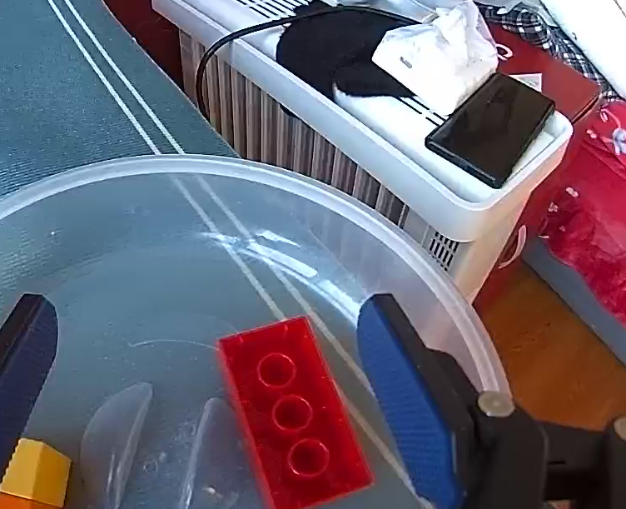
Compared with the spot at pixel (81, 194), the spot at pixel (42, 27) is farther from the lens by 12 centimeters.
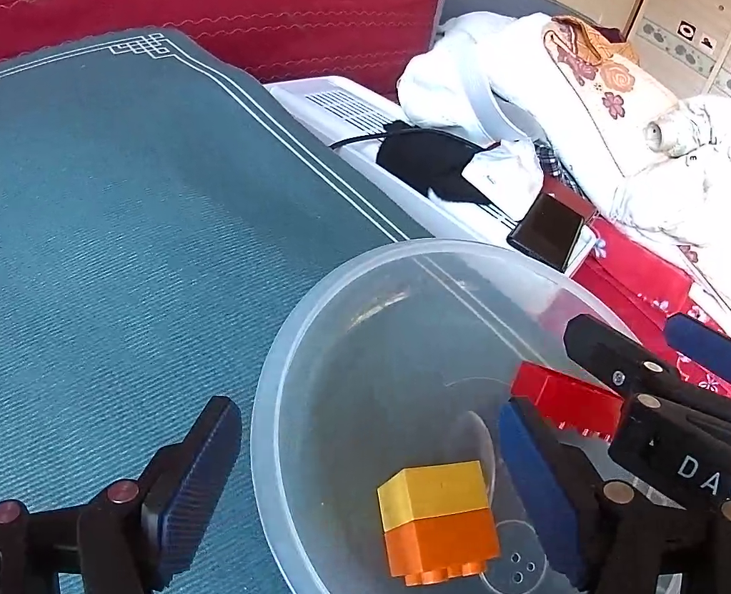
Compared with the spot at pixel (132, 541), the spot at pixel (375, 300) is farther from the lens by 15 centimeters.
